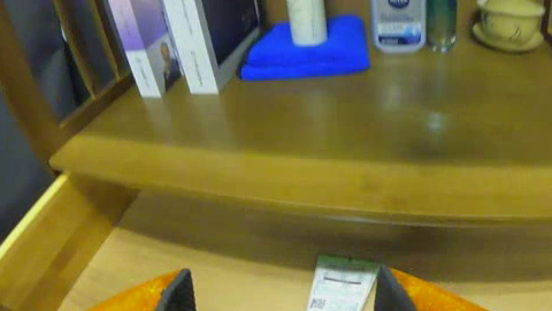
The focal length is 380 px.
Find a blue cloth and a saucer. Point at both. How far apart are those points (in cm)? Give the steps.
Blue cloth: at (278, 59), depth: about 39.1 cm
Saucer: at (535, 42), depth: about 35.7 cm
Difference across the image: about 29.5 cm
Depth difference = 39.1 - 35.7 = 3.4 cm
Straight-line distance = sqrt(difference across the image^2 + depth difference^2) = sqrt(29.5^2 + 3.4^2) = 29.7 cm
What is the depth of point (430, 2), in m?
0.370
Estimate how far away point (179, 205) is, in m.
0.398
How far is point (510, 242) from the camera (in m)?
0.289
